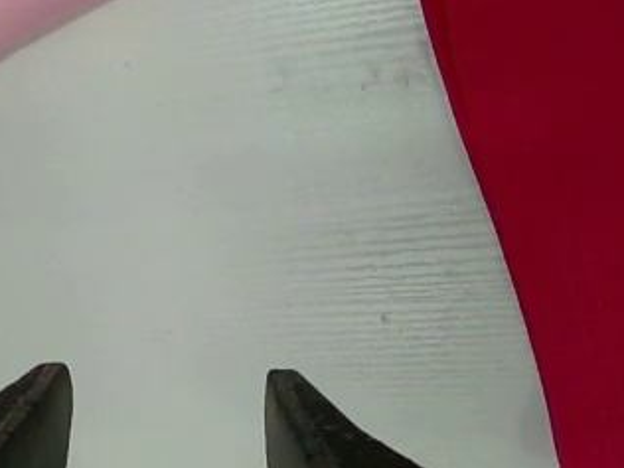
Could you estimate how far the point at (269, 176) is from the camera?
Options: 3 inches | 6 inches | 11 inches | 2 inches
Answer:
11 inches
Could you estimate how far the point at (259, 334) is from the camera?
Options: 4 inches | 12 inches | 7 inches
Answer:
12 inches
Could you estimate how far the point at (316, 332) is from the camera?
Options: 8 inches | 11 inches
Answer:
11 inches
